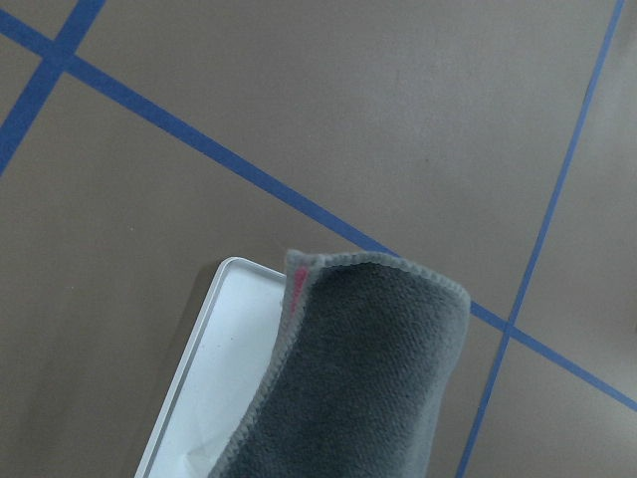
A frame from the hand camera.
**What's the camera's distance to the spot at [354, 68]?
[A] 12.6 in
[B] 45.4 in
[C] 23.9 in**
A

**What's the distance to the spot at [165, 309] from the camera position?
[A] 10.3 in
[B] 21.2 in**
A

**Range to the spot at [545, 358]?
[A] 34.0 in
[B] 18.1 in**
B

**Estimate the camera's range to the spot at [343, 405].
[A] 6.8 in
[B] 3.3 in**
A

**Say how far the spot at [545, 358] is from the spot at [354, 68].
[A] 21.5 in
[B] 55.6 in
[C] 34.6 in
[D] 13.4 in**
D

